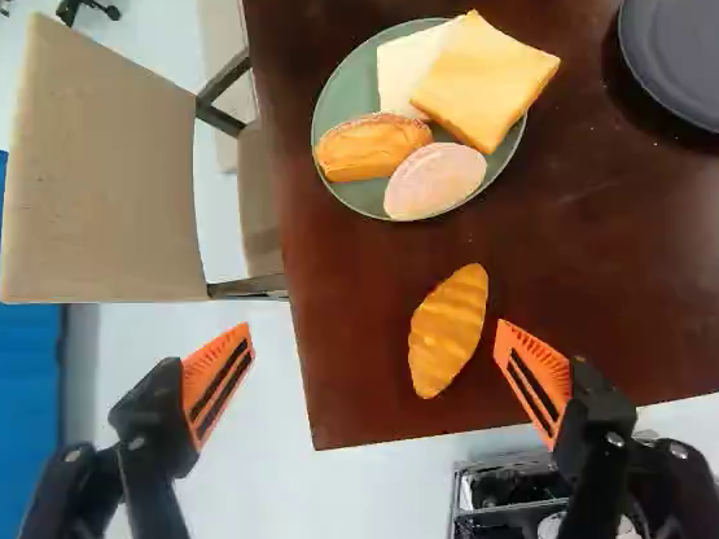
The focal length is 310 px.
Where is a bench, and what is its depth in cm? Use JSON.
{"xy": [582, 267], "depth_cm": 30.3}
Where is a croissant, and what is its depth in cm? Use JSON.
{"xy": [448, 332], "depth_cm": 29.2}
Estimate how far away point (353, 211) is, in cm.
38.9
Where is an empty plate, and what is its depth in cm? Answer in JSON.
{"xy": [711, 40], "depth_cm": 28.9}
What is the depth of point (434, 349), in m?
0.295
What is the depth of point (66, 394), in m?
1.569
